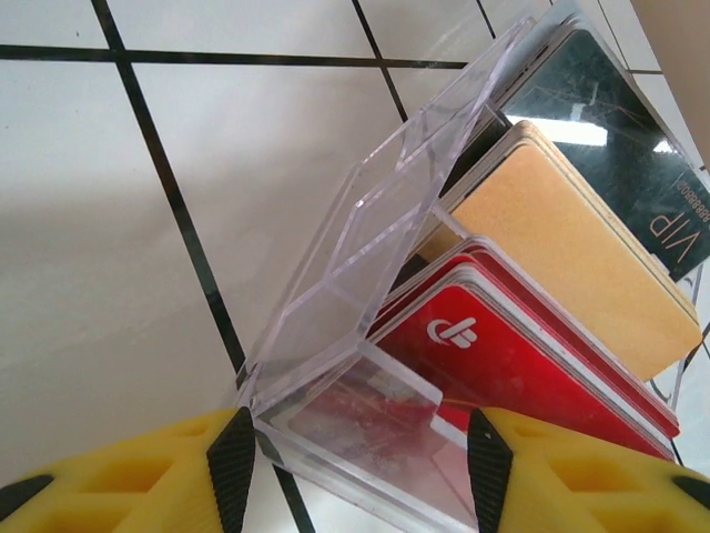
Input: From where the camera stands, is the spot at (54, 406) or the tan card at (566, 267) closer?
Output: The spot at (54, 406)
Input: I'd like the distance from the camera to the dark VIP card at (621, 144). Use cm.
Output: ~11.8 cm
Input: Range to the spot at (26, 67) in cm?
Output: ~10.2 cm
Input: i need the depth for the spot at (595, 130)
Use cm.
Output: ~11.5 cm
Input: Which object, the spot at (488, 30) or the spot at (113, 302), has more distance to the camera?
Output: The spot at (488, 30)
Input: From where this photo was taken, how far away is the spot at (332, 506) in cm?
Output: ~11.5 cm
